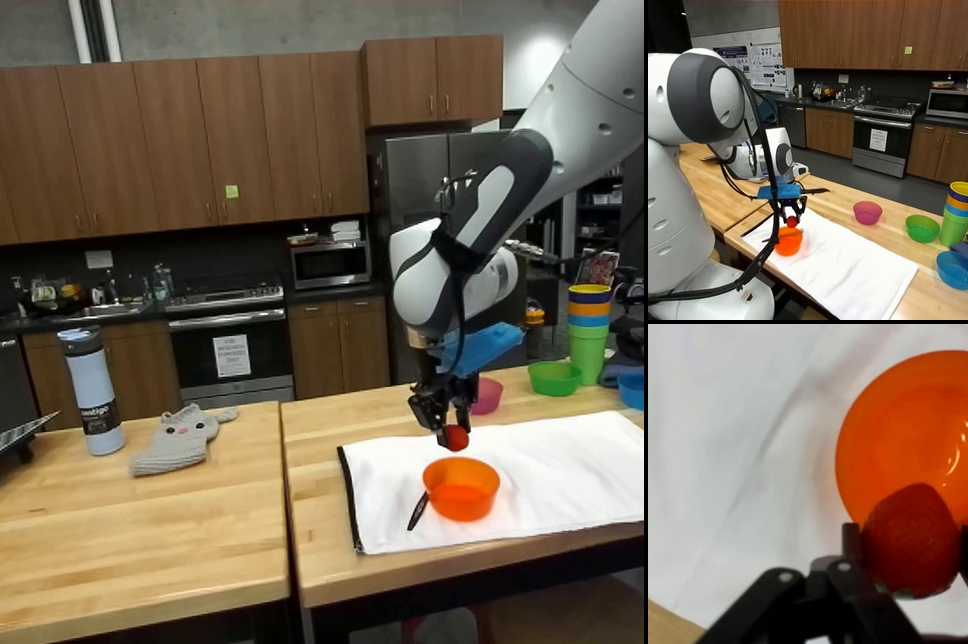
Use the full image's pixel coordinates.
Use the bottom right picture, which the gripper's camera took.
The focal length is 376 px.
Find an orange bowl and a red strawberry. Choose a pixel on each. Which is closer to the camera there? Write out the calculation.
Orange bowl: at (942, 416), depth ~ 22.4 cm
Red strawberry: at (913, 531), depth ~ 15.3 cm
Compare the depths: 15.3 < 22.4
Closer: red strawberry
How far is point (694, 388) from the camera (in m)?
0.254
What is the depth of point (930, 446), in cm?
23.1
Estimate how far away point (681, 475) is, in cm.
27.3
